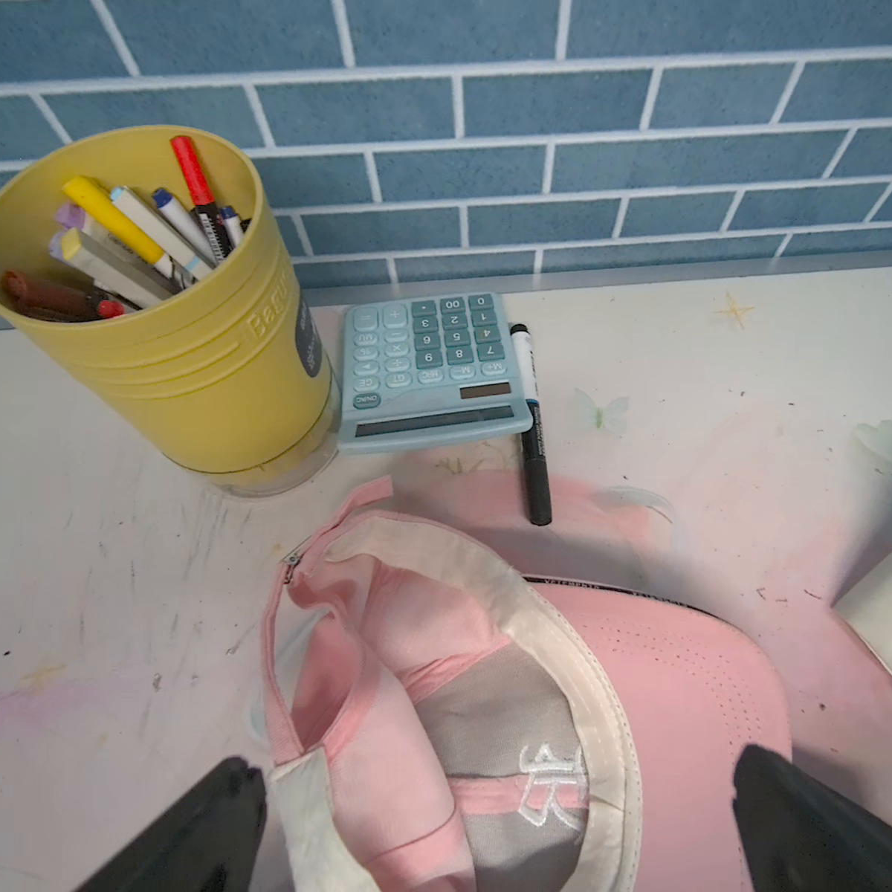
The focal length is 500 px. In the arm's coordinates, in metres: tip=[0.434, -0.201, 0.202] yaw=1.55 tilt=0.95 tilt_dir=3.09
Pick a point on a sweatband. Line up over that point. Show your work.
Sweatband: pixel (606, 718)
Spot straight below the gripper: (485, 758)
Gap right in the picture ≈ 0.050 m
Gap up in the picture ≈ 0.014 m
Picture right, in the arm's axes = (cos(yaw), sin(yaw)) = (cos(1.55), sin(1.55)) = (0.021, 1.000)
Picture up, in the arm's axes = (-sin(yaw), cos(yaw)) = (-1.000, 0.021)
Move = gap right × picture right + gap up × picture up = 0.050 × (0.021, 1.000) + 0.014 × (-1.000, 0.021) = (-0.013, 0.050) m
New position = tip + move = (0.434, -0.201) + (-0.013, 0.050) = (0.421, -0.151) m
Length of the move = √((-0.013)² + 0.050²) = 0.052 m
Lined up already (within 0.02 m)? 0.052 ≥ 0.02, so no
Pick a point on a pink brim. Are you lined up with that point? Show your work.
Pink brim: pixel (687, 681)
Spot straight below the gripper: (485, 758)
Gap right in the picture ≈ 0.093 m
Gap up in the picture ≈ 0.029 m
Picture right, in the arm's axes = (cos(yaw), sin(yaw)) = (cos(1.55), sin(1.55)) = (0.021, 1.000)
Picture up, in the arm's axes = (-sin(yaw), cos(yaw)) = (-1.000, 0.021)
Move = gap right × picture right + gap up × picture up = 0.093 × (0.021, 1.000) + 0.029 × (-1.000, 0.021) = (-0.027, 0.094) m
New position = tip + move = (0.434, -0.201) + (-0.027, 0.094) = (0.407, -0.107) m
Length of the move = √((-0.027)² + 0.094²) = 0.098 m
Lined up (within 0.02 m)? 0.098 ≥ 0.02, so no
